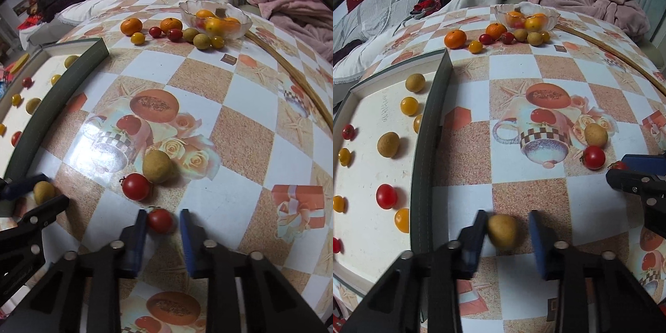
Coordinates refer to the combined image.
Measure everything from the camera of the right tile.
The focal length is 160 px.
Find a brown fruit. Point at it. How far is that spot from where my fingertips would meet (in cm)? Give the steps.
Where the fingertips would meet: pixel (507, 214), depth ≈ 13.1 cm
Brown fruit: pixel (502, 231), depth ≈ 10.1 cm
Ahead = object depth - fingertip depth = 10.1 - 13.1 = -3.0 cm
Right of the fingertips ≈ -0.3 cm
Down from the fingertips ≈ 0.4 cm
Distance = √(ahead² + right² + down²) = √((-3.0)² + (-0.3)² + 0.4²) = 3.0 cm
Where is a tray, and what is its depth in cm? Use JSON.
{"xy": [423, 162], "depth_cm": 11.8}
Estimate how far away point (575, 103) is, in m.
0.16
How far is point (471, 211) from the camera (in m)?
0.13
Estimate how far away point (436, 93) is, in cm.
13.8
